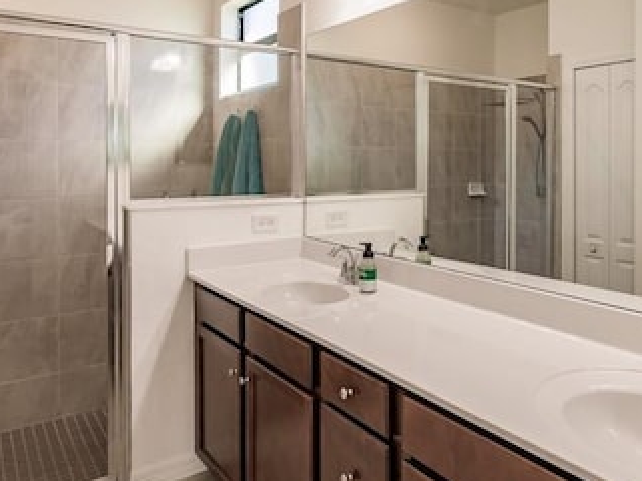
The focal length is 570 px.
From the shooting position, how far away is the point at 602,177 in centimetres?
138

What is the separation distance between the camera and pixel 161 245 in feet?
7.96

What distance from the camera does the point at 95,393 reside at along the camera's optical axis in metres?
2.73

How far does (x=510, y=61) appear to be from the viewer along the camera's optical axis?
1.60 meters

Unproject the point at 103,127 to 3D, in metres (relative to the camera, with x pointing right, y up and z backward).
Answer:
(-0.84, 0.47, -2.44)

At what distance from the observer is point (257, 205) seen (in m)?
2.59

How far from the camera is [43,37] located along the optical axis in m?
2.33

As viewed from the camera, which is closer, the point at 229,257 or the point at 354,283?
the point at 354,283

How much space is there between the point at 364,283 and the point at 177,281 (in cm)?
84

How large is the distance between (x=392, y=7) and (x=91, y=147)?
1.33 m

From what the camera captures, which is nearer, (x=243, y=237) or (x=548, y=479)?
(x=548, y=479)

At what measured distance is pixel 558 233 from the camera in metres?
1.52

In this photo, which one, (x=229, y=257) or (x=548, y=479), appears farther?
(x=229, y=257)

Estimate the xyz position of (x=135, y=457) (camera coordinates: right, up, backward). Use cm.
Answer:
(-67, -81, -249)

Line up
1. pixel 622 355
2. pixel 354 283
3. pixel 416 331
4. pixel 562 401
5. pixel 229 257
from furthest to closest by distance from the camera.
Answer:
pixel 229 257 > pixel 354 283 > pixel 416 331 > pixel 622 355 > pixel 562 401

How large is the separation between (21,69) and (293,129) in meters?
1.11

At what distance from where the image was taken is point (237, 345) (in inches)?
80.5

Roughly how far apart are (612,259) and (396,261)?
2.88 ft

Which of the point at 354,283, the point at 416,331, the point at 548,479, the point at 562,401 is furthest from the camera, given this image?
the point at 354,283

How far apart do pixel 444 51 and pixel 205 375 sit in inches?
59.3

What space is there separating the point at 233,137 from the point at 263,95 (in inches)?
9.7

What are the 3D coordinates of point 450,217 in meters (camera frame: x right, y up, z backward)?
(0.46, 0.08, -1.96)

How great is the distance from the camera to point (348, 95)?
2.47 meters
